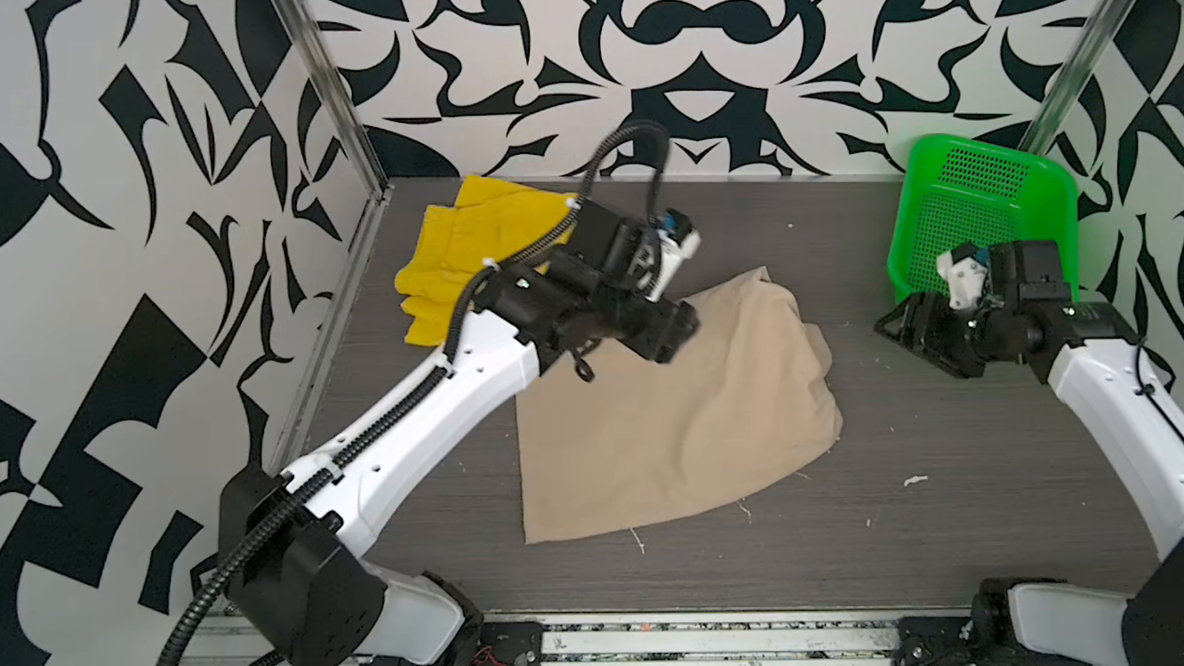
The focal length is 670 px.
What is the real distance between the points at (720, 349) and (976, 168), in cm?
62.7
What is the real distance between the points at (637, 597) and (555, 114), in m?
0.762
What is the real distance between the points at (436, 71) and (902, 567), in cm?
99.4
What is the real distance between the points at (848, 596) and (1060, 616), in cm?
26.9
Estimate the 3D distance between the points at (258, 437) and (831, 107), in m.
1.027
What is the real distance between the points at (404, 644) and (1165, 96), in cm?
111.9
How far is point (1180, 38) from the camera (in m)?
0.897
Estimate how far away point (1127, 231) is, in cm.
99.4
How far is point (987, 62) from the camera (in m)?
1.111
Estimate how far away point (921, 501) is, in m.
0.872
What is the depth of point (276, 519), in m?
0.398
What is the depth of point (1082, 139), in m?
1.106
